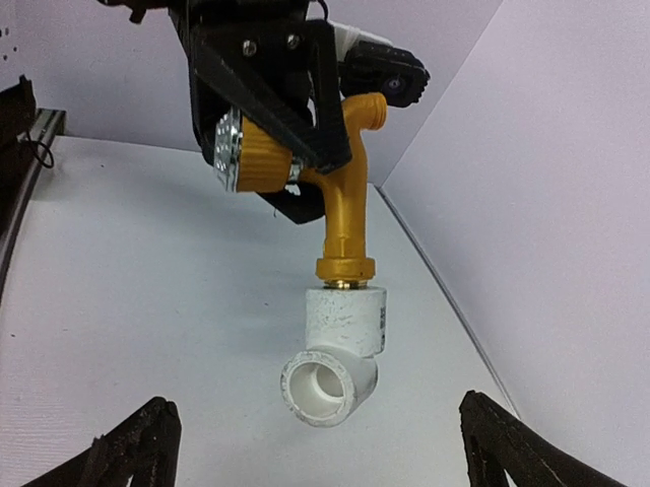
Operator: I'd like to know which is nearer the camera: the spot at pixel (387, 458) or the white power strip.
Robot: I don't see a white power strip.
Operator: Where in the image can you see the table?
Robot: (122, 334)
